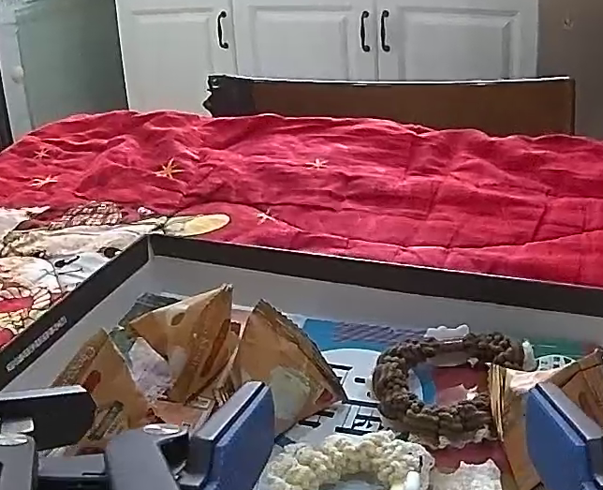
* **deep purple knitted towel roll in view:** No.
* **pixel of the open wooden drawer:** Not found.
